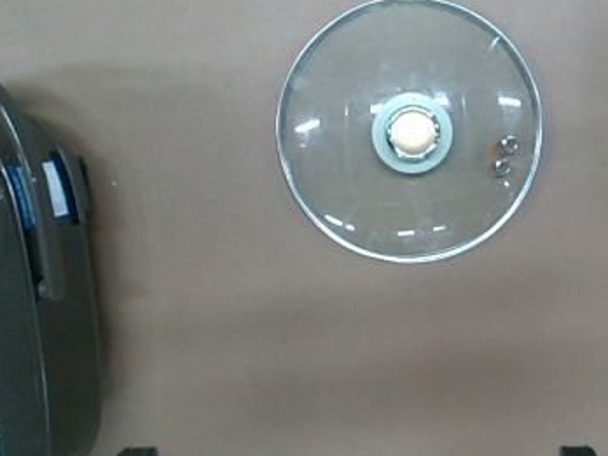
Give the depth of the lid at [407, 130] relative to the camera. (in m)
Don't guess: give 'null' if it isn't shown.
0.562 meters.
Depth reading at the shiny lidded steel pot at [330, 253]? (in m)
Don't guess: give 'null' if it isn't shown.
null
